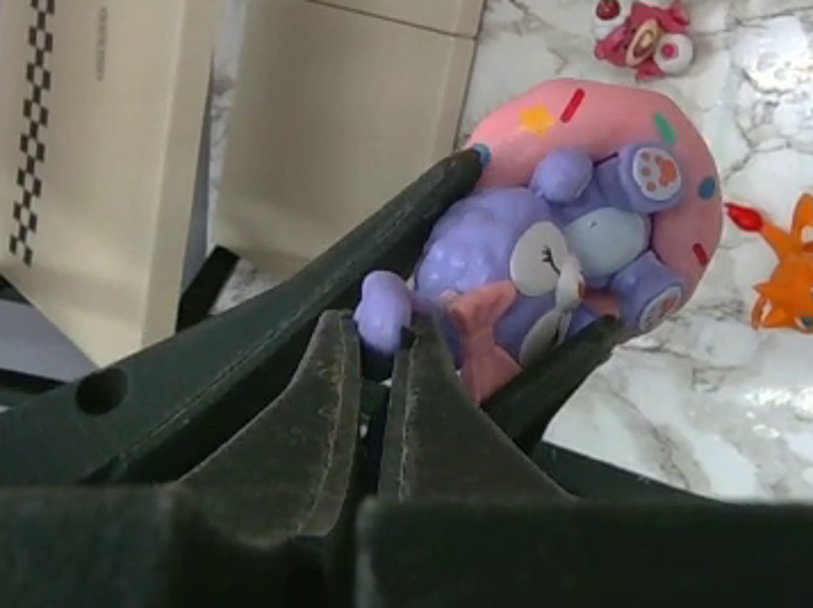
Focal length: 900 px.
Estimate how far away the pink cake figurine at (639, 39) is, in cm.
52.4
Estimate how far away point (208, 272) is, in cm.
72.6
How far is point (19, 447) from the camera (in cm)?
15.5
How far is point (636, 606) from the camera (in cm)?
3.1
